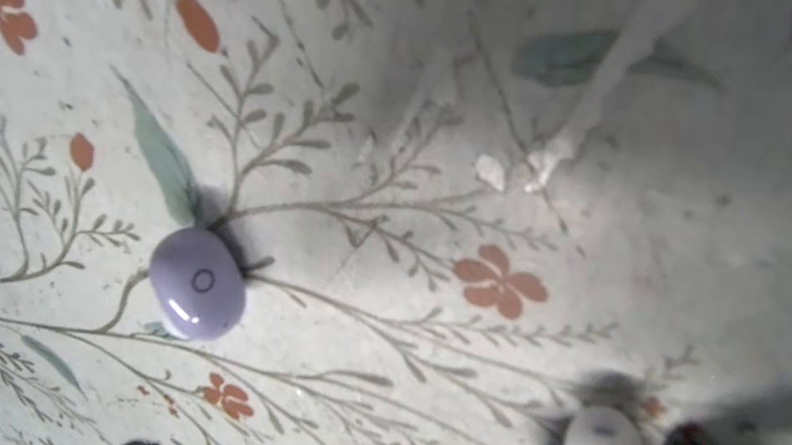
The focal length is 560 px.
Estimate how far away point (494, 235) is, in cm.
8.8
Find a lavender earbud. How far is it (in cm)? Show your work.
Position in the image: (193, 271)
Edge pixels: (180, 230), (214, 338)
Size in the image = √((214 - 180)² + (338 - 230)²) = 113 px
Real size ≈ 2.1 cm
Distance from the camera = focal length · real size / size in the image = 560 · 2.1 / 113 = 10.4 cm
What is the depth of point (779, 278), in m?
0.074
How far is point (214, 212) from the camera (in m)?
0.112
